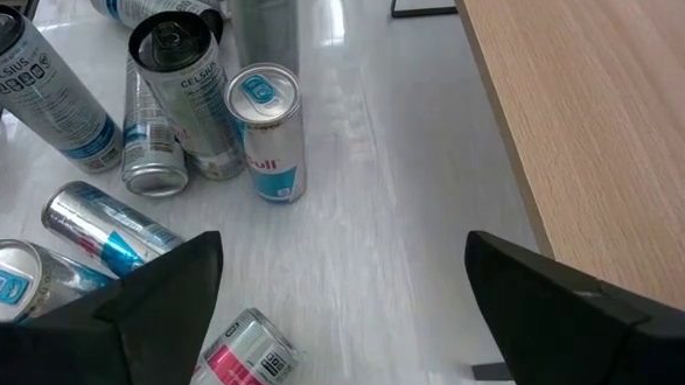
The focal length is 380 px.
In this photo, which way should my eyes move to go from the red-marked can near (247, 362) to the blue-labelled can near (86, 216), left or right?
left

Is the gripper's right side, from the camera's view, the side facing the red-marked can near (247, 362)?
no

